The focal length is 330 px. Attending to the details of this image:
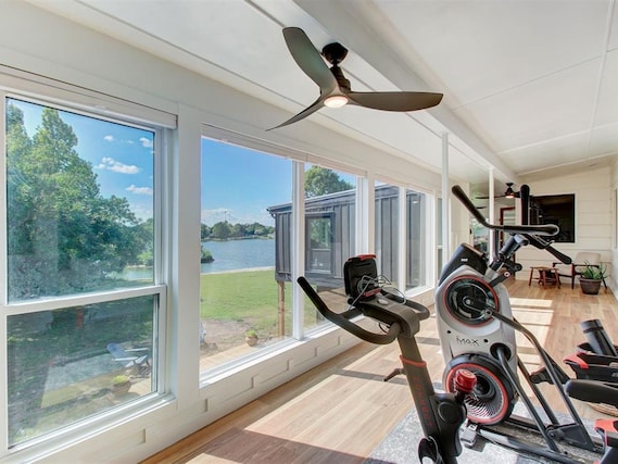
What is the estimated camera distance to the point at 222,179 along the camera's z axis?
2.62 meters

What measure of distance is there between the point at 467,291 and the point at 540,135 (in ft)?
11.5

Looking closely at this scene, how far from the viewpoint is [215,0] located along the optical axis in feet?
4.92

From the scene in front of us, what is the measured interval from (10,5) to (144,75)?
0.61 metres

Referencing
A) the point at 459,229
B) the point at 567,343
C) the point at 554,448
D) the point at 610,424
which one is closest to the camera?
the point at 610,424

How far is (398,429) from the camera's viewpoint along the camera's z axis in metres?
2.23

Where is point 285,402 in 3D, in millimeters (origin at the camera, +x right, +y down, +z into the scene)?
(-189, 1354, 2598)

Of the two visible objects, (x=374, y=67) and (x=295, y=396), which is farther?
(x=295, y=396)

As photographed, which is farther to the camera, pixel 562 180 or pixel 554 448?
pixel 562 180

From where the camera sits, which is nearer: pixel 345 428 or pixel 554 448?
pixel 554 448

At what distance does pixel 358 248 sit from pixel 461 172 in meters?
3.23

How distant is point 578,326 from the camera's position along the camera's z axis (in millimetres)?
4344

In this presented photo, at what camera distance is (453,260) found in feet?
7.61

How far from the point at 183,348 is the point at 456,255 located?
1986 millimetres

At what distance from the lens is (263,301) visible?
9.97 feet

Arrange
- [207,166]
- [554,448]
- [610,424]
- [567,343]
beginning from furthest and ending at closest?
[567,343] → [207,166] → [554,448] → [610,424]

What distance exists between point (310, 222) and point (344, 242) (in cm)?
74

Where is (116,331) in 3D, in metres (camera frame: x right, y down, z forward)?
(-1.16, 0.61, 1.99)

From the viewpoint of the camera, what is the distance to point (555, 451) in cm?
179

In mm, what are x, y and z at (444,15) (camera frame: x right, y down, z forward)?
(742, -1181, 1786)

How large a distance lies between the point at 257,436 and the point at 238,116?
227 cm

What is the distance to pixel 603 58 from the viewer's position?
2506mm

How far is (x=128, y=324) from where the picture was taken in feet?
6.70
